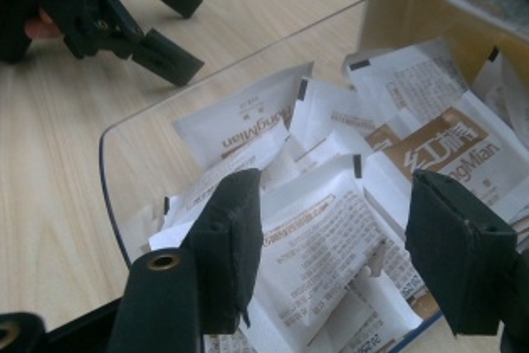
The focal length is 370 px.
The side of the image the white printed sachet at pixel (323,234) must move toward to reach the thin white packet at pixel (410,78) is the right.
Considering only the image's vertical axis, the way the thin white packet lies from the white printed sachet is up.
